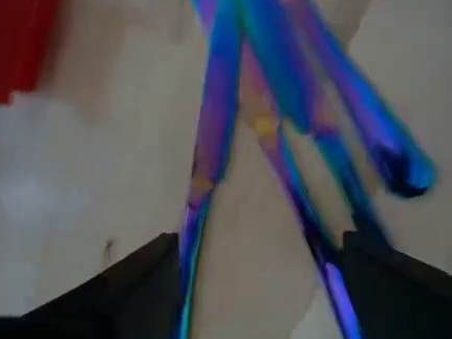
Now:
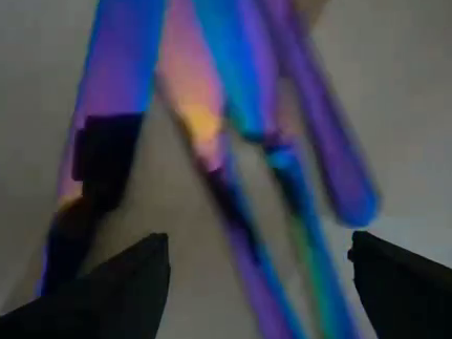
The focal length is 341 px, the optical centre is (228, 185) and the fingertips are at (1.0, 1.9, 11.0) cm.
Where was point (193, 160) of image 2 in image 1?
[263, 151]
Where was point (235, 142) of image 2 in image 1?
[291, 135]
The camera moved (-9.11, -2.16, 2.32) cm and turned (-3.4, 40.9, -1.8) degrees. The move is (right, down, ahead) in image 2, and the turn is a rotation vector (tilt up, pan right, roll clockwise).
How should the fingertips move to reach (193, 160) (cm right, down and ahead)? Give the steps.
Same point in image 1: (263, 151)
Lens distortion: small
Without the rotation = (263, 151) rotated by (3.4, -40.9, 1.8) degrees = (-10, 117)
Disparity in x = -10 - 193 = -203 px
Pixels from centre = -10 - 228 = -238 px
Depth = (focal length × move right - pixels from centre × move ahead) / disparity = (341 × (-9.11) - (-238) × 2.32) / (-203) = (-3106.51 - (-552.16)) / (-203) = -2554.35 / (-203) = 12.6 cm
Right of the camera = (x - centre x) × depth / focal length = (193 - 228) × 12.6 / 341 = -1.3 cm
Down from the camera = (y - centre y) × depth / focal length = (160 - 185) × 12.6 / 341 = -0.9 cm
Offset = (right, down, depth) - fingertips = (-1.3, -0.9, 12.6) - (1.0, 1.9, 11.0) = (-2.3, -2.8, 1.6) cm
Between the fingers? no
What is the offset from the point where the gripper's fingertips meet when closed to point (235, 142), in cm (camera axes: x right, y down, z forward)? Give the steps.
Same point in image 1: (291, 135)
Lens distortion: small
Without the rotation = (291, 135) rotated by (3.4, -40.9, 1.8) degrees = (29, 103)
Disparity in x = 29 - 235 = -206 px
Pixels from centre = 29 - 228 = -199 px
Depth = (focal length × move right - pixels from centre × move ahead) / disparity = (341 × (-9.11) - (-199) × 2.32) / (-206) = (-3106.51 - (-461.68)) / (-206) = -2644.83 / (-206) = 12.8 cm
Right of the camera = (x - centre x) × depth / focal length = (235 - 228) × 12.8 / 341 = 0.3 cm
Down from the camera = (y - centre y) × depth / focal length = (142 - 185) × 12.8 / 341 = -1.6 cm
Offset = (right, down, depth) - fingertips = (0.3, -1.6, 12.8) - (1.0, 1.9, 11.0) = (-0.7, -3.5, 1.8) cm
Between the fingers? no
